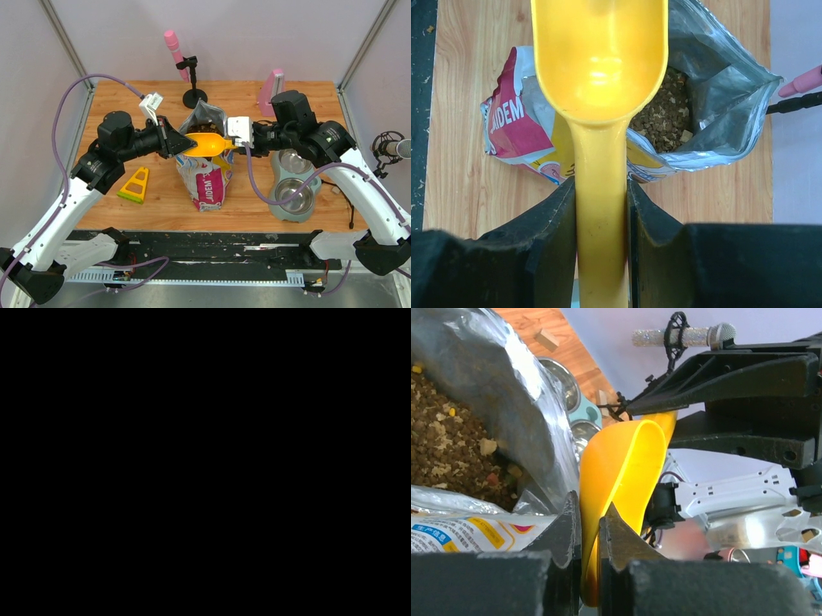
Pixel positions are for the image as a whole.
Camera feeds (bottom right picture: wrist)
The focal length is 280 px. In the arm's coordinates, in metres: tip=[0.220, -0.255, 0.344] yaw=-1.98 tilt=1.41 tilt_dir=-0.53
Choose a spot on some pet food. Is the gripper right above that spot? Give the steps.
Pet food: at (432, 442)
Spot straight below the gripper: (504, 535)
Offset right in the picture ≈ -0.067 m
Offset up in the picture ≈ 0.093 m
Picture right, in the arm's axes = (cos(yaw), sin(yaw)) = (cos(-1.98), sin(-1.98)) = (-0.398, -0.917)
Picture up, in the arm's axes = (-sin(yaw), cos(yaw)) = (0.917, -0.398)
Move = offset right · picture right + offset up · picture up = -0.067 · (-0.398, -0.917) + 0.093 · (0.917, -0.398) = (0.112, 0.024) m
Target = tip + move = (0.220, -0.255) + (0.112, 0.024) = (0.332, -0.231) m
Distance to move = √(0.112² + 0.024²) = 0.115 m
Lined up (within 0.02 m)? 0.115 ≥ 0.02, so no
